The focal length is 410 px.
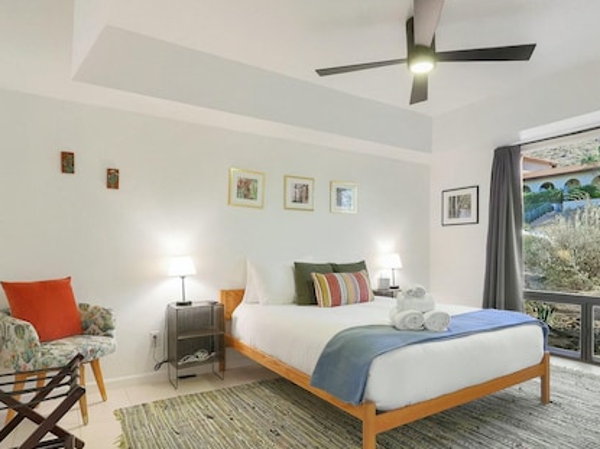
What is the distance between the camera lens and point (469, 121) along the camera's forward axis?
4.45 metres

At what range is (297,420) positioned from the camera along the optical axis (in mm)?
2717

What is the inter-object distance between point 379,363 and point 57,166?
294 centimetres

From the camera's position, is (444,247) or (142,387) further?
(444,247)

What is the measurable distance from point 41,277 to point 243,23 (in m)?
2.42

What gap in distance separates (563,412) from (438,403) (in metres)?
1.15

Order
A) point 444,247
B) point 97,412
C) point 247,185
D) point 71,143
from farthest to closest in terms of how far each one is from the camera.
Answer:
point 444,247 → point 247,185 → point 71,143 → point 97,412

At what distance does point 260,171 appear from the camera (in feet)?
14.2

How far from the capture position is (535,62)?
336 cm

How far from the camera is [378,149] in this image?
4.78 metres

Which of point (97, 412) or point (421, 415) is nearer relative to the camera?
point (421, 415)

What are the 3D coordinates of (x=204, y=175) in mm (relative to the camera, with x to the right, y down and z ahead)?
(-850, -438, 4057)

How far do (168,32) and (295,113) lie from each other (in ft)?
3.95

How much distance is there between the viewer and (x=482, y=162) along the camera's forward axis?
4723 millimetres

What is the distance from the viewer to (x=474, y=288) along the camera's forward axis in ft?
15.3

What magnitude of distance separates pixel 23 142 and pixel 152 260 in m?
1.24

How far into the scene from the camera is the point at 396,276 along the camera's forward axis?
5.12 meters

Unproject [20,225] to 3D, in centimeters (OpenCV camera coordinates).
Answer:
(-202, 3, 342)

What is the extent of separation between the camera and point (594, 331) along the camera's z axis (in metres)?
3.60

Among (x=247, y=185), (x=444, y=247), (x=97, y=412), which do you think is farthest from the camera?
(x=444, y=247)

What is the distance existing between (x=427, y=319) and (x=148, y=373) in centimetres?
257

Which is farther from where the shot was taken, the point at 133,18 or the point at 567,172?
the point at 567,172

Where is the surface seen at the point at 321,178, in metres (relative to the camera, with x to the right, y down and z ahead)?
(0.27, -0.50, 4.67)
